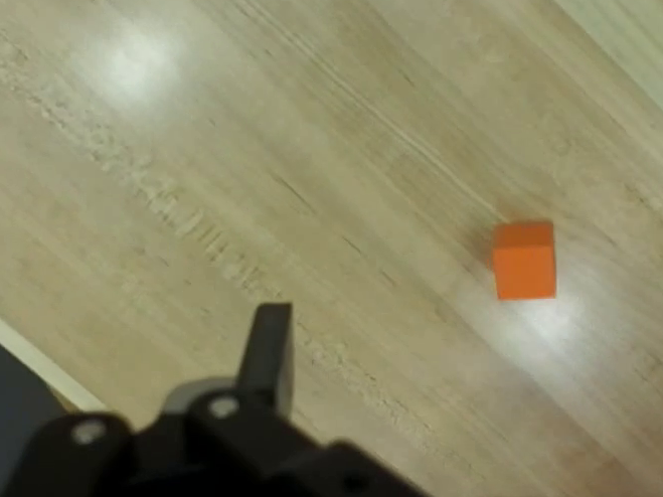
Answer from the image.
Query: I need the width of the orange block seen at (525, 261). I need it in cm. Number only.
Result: 2.8
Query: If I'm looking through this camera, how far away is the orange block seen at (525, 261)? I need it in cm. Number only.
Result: 31.9
